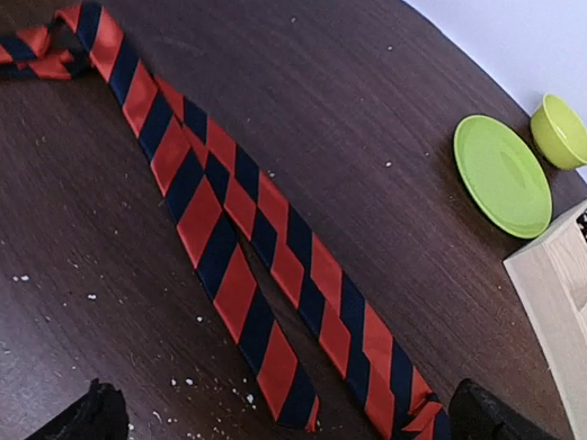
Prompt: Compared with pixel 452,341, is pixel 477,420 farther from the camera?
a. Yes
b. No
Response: b. No

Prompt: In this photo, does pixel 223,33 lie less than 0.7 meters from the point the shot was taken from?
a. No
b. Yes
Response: b. Yes

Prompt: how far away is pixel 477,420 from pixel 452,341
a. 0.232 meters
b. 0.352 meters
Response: a. 0.232 meters

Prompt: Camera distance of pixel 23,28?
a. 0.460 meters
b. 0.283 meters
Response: b. 0.283 meters

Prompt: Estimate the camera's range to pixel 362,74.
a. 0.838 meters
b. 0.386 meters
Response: b. 0.386 meters

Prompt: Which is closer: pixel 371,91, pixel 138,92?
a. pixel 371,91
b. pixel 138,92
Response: b. pixel 138,92

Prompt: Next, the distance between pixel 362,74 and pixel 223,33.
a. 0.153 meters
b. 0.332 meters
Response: a. 0.153 meters

